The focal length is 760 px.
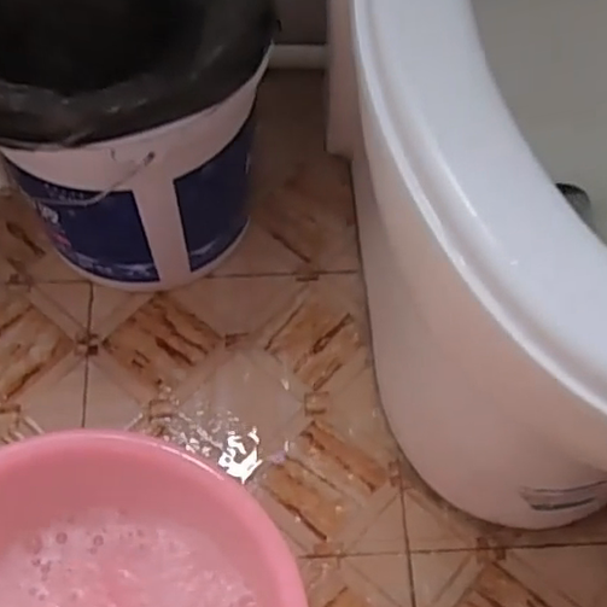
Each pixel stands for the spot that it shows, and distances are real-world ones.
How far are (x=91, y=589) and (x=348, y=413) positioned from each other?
0.285 meters

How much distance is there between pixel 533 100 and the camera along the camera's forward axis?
616 mm

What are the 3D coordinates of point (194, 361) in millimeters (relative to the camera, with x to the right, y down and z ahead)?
(-108, 59, 752)

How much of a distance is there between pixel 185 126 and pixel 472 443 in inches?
13.02

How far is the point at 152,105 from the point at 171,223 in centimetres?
15.1

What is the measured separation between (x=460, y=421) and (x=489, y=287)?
0.290 metres

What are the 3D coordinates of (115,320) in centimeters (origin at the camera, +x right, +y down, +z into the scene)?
(-19.1, 1.9, 77.1)

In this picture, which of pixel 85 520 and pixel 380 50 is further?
pixel 85 520

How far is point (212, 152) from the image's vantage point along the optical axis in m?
0.649

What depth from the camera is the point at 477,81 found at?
1.271 feet

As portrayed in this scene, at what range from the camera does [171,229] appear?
698 mm

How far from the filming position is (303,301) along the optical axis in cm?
78.9

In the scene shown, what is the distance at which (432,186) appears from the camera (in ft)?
1.190

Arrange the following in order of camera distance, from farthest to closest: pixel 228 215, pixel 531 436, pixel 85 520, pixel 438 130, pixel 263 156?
pixel 263 156
pixel 228 215
pixel 85 520
pixel 531 436
pixel 438 130

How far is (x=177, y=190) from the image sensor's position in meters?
0.669

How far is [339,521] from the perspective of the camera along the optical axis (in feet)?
2.187

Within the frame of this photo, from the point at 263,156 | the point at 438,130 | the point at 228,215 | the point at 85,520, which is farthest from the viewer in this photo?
the point at 263,156

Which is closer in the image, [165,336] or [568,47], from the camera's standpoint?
[568,47]

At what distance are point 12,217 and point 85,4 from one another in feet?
0.738

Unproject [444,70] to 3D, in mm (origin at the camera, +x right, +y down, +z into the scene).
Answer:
(68, -110, 391)

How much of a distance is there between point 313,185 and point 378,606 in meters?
0.449

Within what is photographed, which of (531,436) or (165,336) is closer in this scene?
(531,436)

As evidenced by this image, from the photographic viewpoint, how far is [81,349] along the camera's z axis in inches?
29.69
